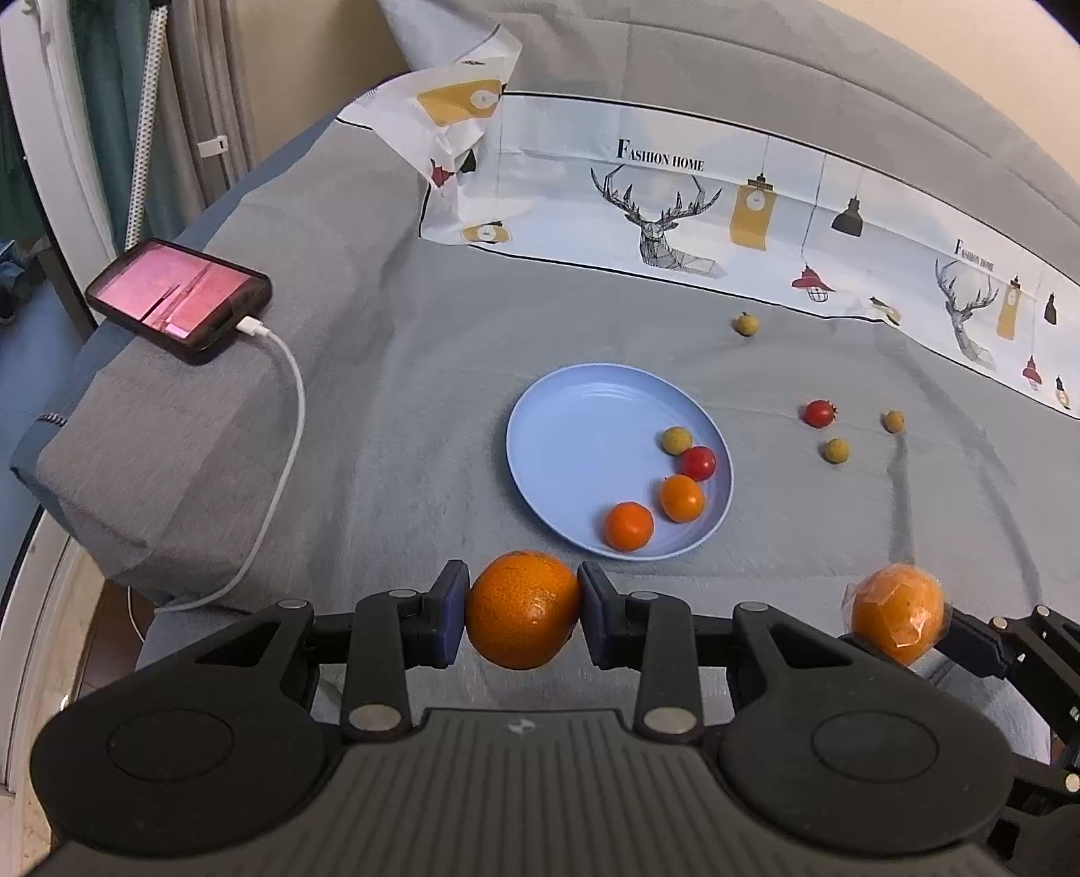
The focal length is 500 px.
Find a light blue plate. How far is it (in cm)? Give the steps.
Position in the image: (586, 428)
Endpoints: (514, 409), (725, 515)
Size in the image = √((725 - 514)² + (515 - 409)²) = 236 px
Physical size ≈ 19.6 cm
Distance from the camera = focal length · physical size / size in the image = 500 · 19.6 / 236 = 41.5 cm
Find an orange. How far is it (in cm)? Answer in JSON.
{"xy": [523, 604], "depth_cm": 12.1}
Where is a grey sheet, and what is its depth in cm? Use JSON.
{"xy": [418, 342], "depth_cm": 48.6}
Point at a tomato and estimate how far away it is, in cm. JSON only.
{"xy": [699, 461], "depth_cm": 40.7}
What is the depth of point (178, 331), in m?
0.242
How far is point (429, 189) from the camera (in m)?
0.508
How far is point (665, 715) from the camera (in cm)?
6.1
